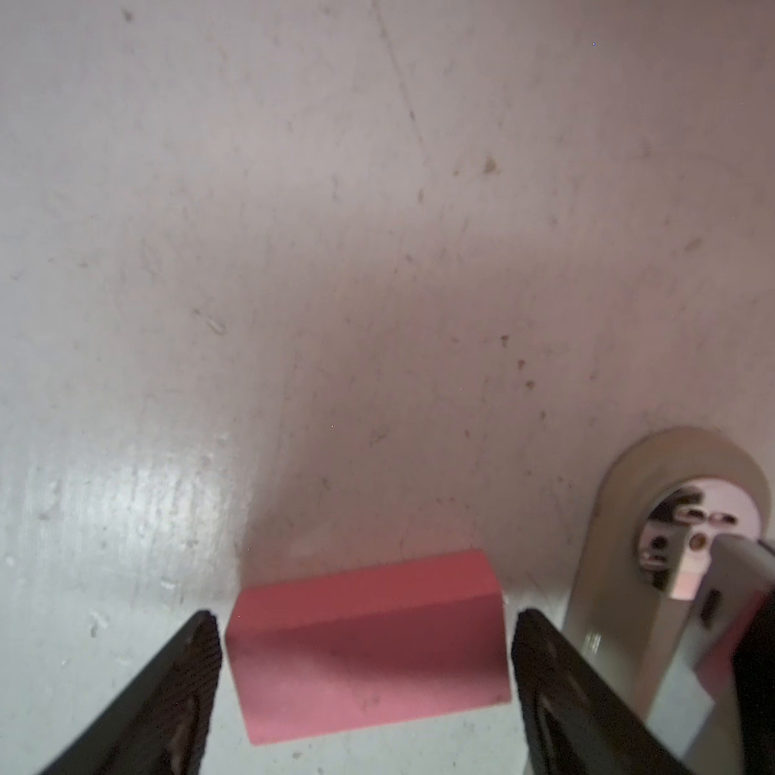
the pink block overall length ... 60 millimeters
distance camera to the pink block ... 95 millimeters
